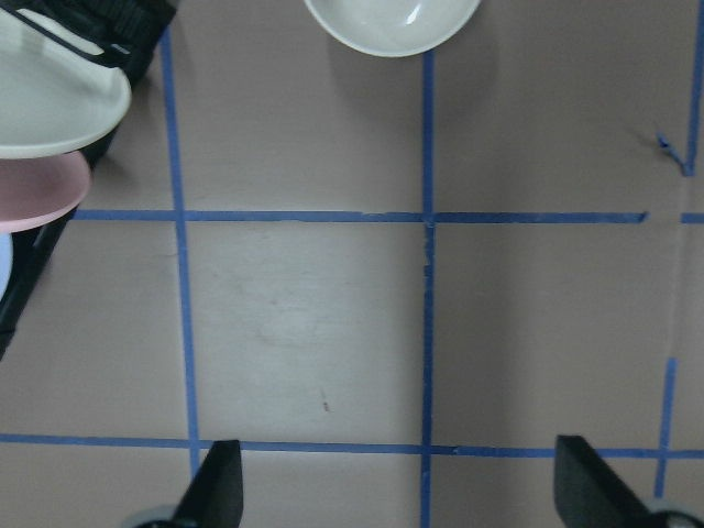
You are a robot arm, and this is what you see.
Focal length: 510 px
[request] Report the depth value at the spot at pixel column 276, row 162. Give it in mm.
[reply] 483 mm.
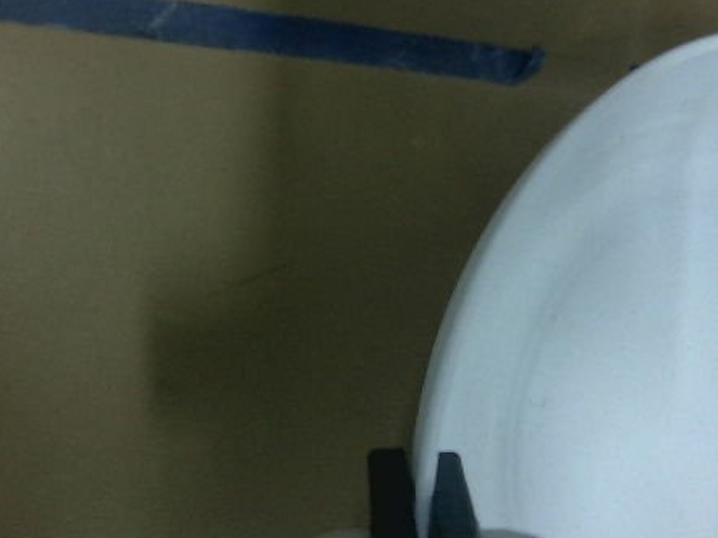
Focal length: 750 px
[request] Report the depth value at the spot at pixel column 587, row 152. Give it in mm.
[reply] 191 mm.
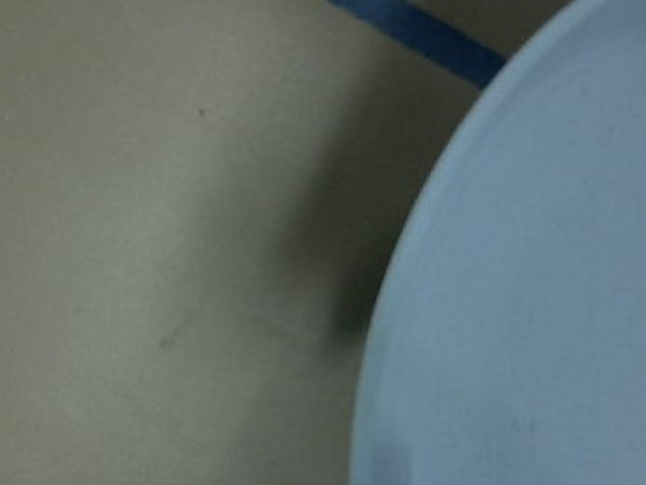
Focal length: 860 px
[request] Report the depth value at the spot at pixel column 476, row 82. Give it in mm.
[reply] 222 mm.
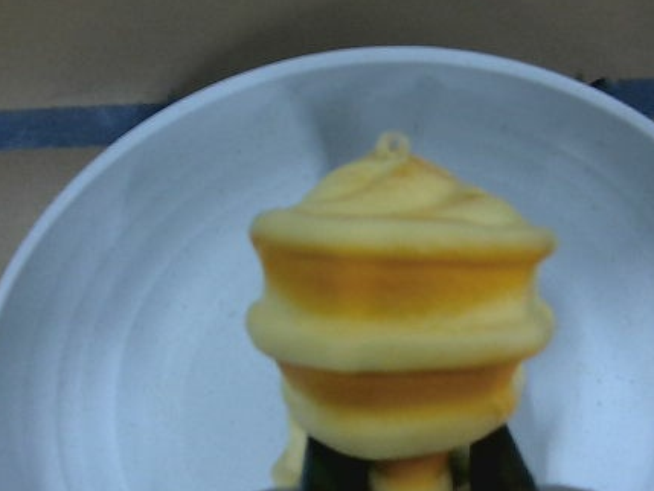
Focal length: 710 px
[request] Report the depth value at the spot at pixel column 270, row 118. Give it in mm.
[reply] 155 mm.
